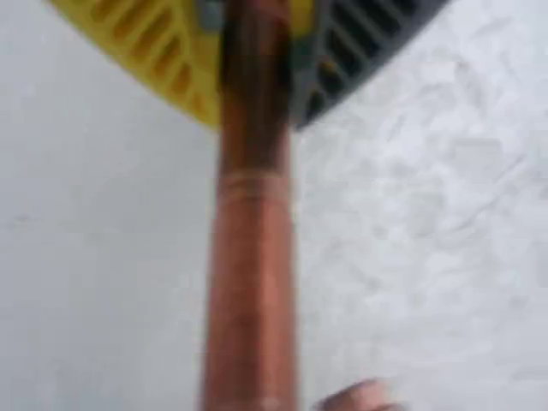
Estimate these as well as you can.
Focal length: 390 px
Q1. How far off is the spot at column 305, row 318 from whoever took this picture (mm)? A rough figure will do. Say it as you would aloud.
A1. Two hundred thirty millimetres

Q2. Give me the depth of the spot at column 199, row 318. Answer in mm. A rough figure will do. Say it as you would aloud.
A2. Two hundred thirty-one millimetres

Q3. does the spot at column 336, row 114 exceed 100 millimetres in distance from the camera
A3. Yes

